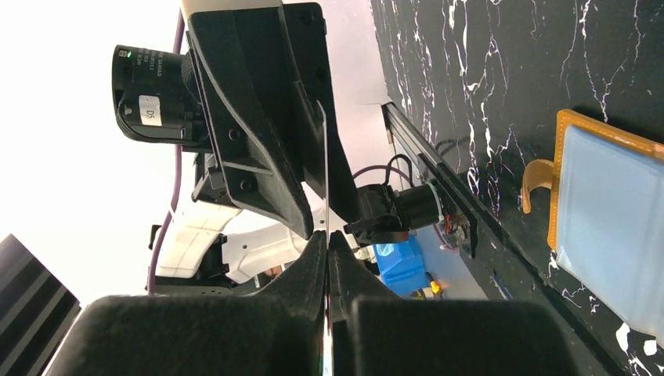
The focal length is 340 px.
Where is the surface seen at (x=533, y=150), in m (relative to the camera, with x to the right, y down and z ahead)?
(0.144, -0.030, 0.241)

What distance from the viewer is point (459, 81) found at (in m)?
0.33

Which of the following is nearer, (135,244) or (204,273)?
(204,273)

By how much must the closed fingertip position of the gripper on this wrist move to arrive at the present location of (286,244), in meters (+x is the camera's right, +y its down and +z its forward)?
(-0.064, 0.055, 0.334)

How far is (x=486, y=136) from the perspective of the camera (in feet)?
1.01

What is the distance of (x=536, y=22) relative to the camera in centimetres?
19.7

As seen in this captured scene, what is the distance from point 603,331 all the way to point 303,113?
241 mm

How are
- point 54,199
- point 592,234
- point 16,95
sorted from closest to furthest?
point 592,234 < point 16,95 < point 54,199

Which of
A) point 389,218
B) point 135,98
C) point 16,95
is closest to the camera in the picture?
point 135,98

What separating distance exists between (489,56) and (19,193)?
981 millimetres

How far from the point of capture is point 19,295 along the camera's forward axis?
1.00 metres

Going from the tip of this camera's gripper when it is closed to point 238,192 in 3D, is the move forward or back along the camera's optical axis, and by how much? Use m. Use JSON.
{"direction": "forward", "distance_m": 0.043}

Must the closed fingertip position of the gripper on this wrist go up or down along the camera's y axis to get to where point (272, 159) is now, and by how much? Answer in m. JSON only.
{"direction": "up", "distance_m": 0.033}

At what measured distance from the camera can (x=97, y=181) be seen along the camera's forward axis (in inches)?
30.11

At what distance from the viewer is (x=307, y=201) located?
0.14 m

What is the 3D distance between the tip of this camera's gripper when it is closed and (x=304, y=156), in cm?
4.2

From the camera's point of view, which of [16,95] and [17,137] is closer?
[16,95]

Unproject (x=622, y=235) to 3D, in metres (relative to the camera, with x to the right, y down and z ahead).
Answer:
(0.144, 0.022, 0.167)

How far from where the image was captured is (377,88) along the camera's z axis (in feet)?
2.38

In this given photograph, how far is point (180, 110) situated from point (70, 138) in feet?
2.09

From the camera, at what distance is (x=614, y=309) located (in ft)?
0.61

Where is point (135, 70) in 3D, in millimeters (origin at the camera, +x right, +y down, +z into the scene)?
(-133, -82, 227)

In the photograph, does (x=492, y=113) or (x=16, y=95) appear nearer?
(x=492, y=113)

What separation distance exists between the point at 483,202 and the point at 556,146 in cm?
16.6

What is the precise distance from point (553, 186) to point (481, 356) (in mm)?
229

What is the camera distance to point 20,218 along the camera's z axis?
803 millimetres

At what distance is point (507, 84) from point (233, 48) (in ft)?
0.64
